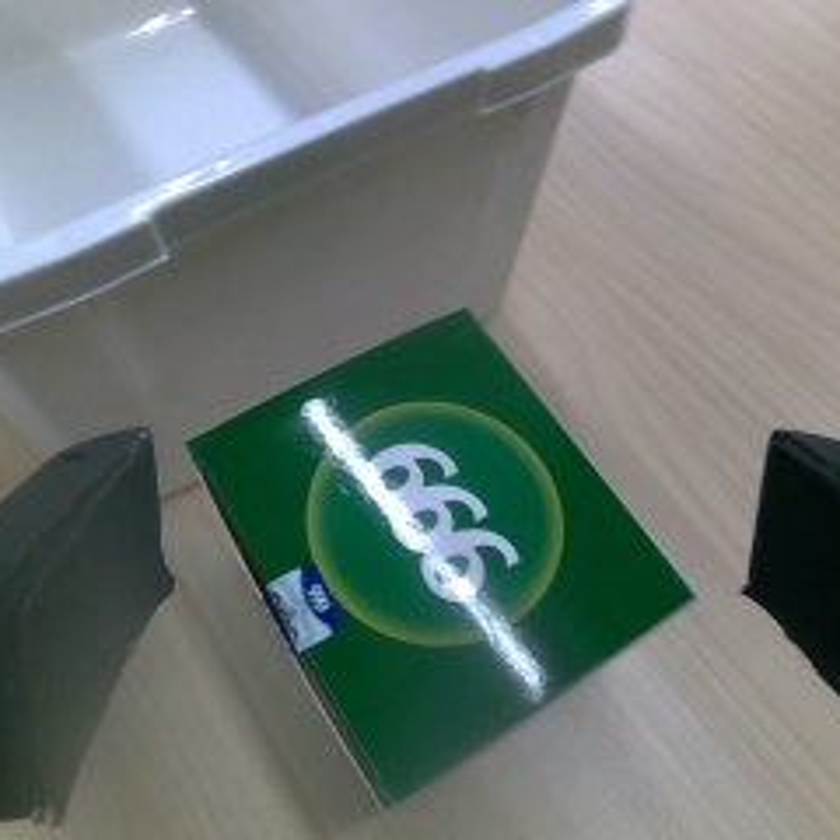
Is the claim 'the white bin seen at (138, 201) is not on the right side of the photo' correct? Yes.
Would taping a card over the right half of the image leave the white bin seen at (138, 201) mostly uncovered? Yes.
